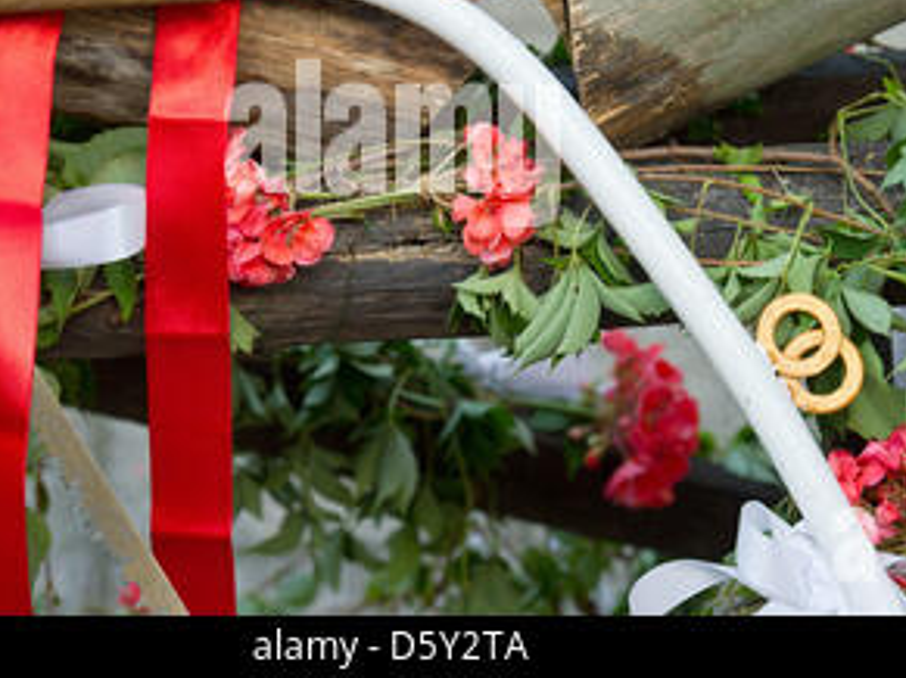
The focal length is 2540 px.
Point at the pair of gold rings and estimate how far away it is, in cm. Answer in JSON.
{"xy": [811, 352], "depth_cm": 80.0}
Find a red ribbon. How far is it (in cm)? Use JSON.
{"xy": [169, 259], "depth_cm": 79.8}
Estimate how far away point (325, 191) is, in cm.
82.8
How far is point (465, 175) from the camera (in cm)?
81.6
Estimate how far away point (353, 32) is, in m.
0.84
